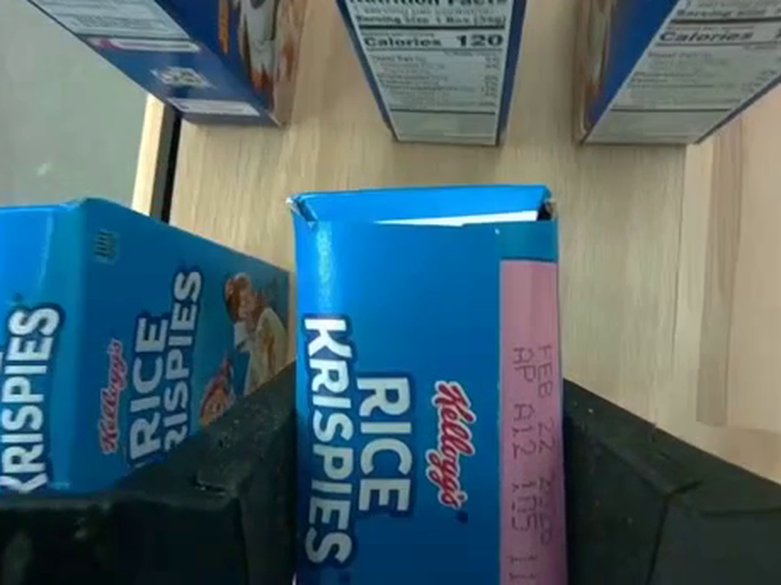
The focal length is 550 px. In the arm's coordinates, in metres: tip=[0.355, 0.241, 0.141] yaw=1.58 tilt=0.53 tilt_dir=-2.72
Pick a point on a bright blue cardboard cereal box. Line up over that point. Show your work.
Bright blue cardboard cereal box: pixel (429, 378)
Spot straight below the gripper: (414, 380)
Error right in the image ≈ 0.007 m
Error up in the image ≈ 0.002 m
Image right, in the arm's axes = (cos(yaw), sin(yaw)) = (cos(1.58), sin(1.58)) = (-0.009, 1.000)
Image up, in the arm's axes = (-sin(yaw), cos(yaw)) = (-1.000, -0.009)
Move = error right × image right + error up × image up = 0.007 × (-0.009, 1.000) + 0.002 × (-1.000, -0.009) = (-0.002, 0.007) m
Goal = tip + move = (0.355, 0.241) + (-0.002, 0.007) = (0.353, 0.248) m
Distance to move = √((-0.002)² + 0.007²) = 0.007 m
Lined up already (within 0.02 m)? 0.007 < 0.02, so yes
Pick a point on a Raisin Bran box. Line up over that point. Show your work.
Raisin Bran box: pixel (198, 31)
Spot straight below the gripper: (414, 380)
Error right in the image ≈ -0.059 m
Error up in the image ≈ 0.092 m
Image right, in the arm's axes = (cos(yaw), sin(yaw)) = (cos(1.58), sin(1.58)) = (-0.009, 1.000)
Image up, in the arm's axes = (-sin(yaw), cos(yaw)) = (-1.000, -0.009)
Move = error right × image right + error up × image up = -0.059 × (-0.009, 1.000) + 0.092 × (-1.000, -0.009) = (-0.091, -0.060) m
Goal = tip + move = (0.355, 0.241) + (-0.091, -0.060) = (0.264, 0.181) m
Distance to move = √((-0.091)² + (-0.060)²) = 0.109 m
Lined up already (within 0.02 m)? 0.109 ≥ 0.02, so no
